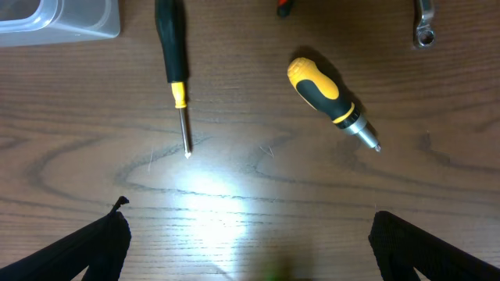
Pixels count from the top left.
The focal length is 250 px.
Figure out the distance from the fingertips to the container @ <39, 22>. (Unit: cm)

16.8 cm

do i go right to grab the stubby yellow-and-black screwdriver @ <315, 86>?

yep

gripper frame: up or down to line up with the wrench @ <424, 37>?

up

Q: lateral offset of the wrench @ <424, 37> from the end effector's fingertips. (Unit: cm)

15.7 cm to the right

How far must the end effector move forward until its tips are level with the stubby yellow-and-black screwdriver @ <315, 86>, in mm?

140 mm

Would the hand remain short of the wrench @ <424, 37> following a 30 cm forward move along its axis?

nope

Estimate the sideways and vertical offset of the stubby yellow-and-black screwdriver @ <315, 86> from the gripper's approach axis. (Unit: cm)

5.6 cm to the right and 2.4 cm up

